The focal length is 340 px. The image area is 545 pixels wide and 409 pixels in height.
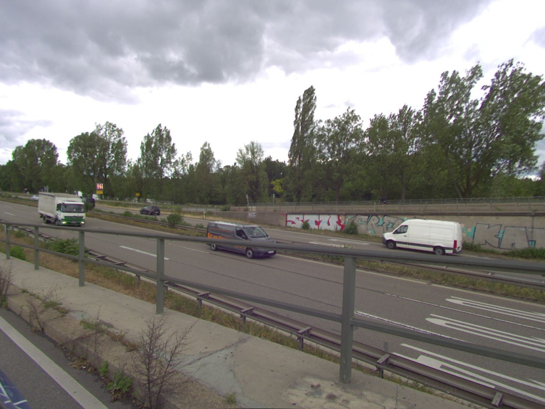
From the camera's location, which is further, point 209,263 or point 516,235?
point 516,235

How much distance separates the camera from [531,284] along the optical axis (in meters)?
15.3

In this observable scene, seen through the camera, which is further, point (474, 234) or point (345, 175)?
point (345, 175)

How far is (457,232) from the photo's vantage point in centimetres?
2546

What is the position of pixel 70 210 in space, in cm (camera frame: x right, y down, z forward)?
(-2092, 63, 3449)

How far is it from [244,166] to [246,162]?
1.07m

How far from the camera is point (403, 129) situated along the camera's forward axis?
4519 centimetres

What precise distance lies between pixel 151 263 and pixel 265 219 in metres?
26.4

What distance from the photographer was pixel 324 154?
4516cm

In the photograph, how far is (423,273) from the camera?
60.3ft

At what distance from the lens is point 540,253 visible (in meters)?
26.5

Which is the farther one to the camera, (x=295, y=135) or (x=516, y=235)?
(x=295, y=135)

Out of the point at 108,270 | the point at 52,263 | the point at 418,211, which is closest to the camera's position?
the point at 108,270

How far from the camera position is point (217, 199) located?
2915 inches

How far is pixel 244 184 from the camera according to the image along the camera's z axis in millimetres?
75603

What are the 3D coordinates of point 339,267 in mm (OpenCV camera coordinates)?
(3890, 3562, 20047)

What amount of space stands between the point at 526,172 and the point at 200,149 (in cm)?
6114

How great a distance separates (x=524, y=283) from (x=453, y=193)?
32586 mm

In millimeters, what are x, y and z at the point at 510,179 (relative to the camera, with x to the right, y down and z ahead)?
(28497, -2887, 41703)

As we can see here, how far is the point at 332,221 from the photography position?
38142 millimetres

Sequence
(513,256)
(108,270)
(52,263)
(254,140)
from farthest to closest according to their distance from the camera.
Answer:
(254,140)
(513,256)
(52,263)
(108,270)

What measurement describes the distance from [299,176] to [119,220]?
25.7 metres

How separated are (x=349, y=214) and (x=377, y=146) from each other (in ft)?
45.8
